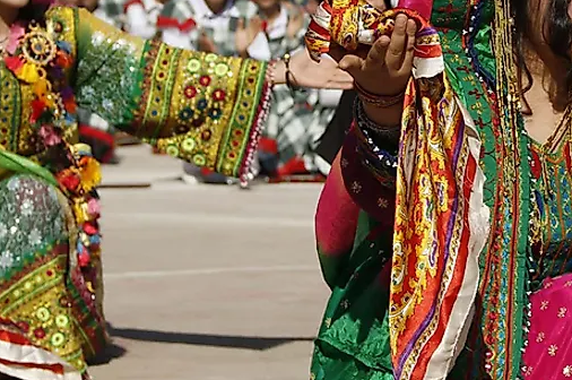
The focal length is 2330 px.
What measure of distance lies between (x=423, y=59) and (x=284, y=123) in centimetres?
1100

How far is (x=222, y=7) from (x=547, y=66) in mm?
10850

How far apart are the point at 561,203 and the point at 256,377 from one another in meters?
2.85

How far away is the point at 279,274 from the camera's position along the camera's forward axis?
9983mm

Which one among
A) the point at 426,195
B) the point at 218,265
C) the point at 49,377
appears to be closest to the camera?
the point at 426,195

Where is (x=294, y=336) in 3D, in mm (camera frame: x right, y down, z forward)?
(30, 515, 8227)

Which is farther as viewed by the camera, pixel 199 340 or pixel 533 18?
pixel 199 340

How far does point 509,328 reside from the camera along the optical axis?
14.8 ft

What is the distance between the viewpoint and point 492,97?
462 centimetres

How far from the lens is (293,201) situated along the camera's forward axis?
1355cm

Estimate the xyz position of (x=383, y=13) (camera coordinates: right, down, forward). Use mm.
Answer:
(176, -319, 4213)

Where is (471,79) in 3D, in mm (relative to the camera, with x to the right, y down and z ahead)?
(367, -218, 4601)

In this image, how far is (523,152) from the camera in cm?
464

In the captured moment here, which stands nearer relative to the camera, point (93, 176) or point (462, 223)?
point (462, 223)

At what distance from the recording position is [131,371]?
24.7 ft

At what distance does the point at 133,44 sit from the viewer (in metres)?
7.70

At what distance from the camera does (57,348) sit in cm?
732

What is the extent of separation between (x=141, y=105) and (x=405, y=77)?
3.46m

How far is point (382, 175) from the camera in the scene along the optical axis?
4426 millimetres

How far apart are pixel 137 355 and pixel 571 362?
3.52m

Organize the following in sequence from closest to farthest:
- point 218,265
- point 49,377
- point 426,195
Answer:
point 426,195 < point 49,377 < point 218,265

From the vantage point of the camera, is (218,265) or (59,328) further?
(218,265)

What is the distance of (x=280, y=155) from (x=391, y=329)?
10.9m
